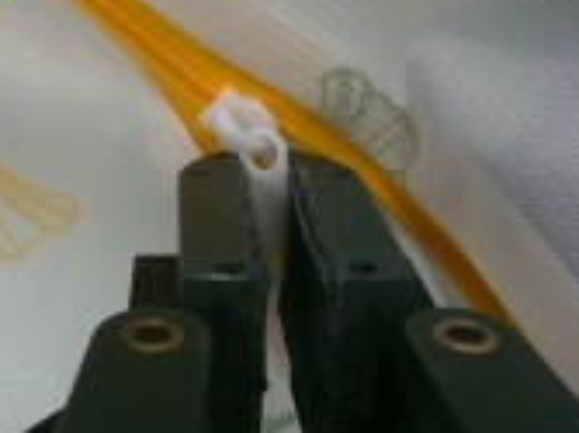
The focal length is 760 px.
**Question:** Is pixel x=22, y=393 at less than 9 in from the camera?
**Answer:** yep

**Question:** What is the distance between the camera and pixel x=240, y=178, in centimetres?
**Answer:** approx. 9.6 cm

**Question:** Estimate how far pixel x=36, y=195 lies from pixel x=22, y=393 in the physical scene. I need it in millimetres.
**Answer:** approx. 35 mm

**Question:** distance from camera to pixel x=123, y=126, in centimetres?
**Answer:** approx. 12.7 cm

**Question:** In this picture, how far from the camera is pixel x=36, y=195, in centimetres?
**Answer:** approx. 13.2 cm

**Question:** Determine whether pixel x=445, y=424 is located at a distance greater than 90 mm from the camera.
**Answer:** nope

